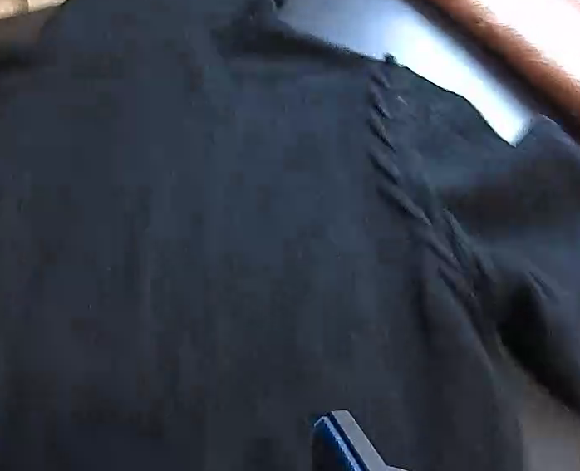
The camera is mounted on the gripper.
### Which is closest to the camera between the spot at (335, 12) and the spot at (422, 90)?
The spot at (422, 90)

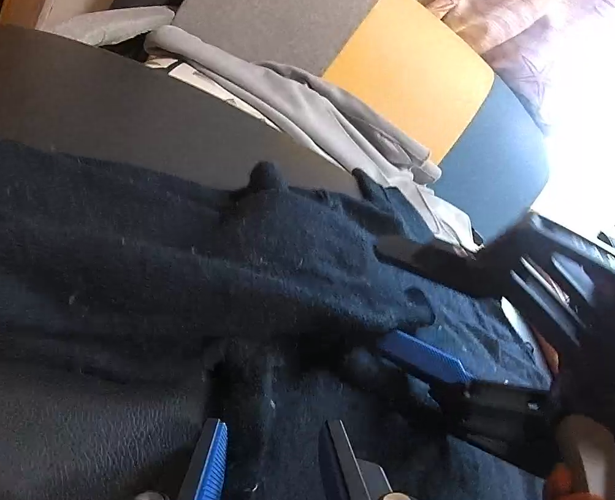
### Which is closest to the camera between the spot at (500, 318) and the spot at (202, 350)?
The spot at (202, 350)

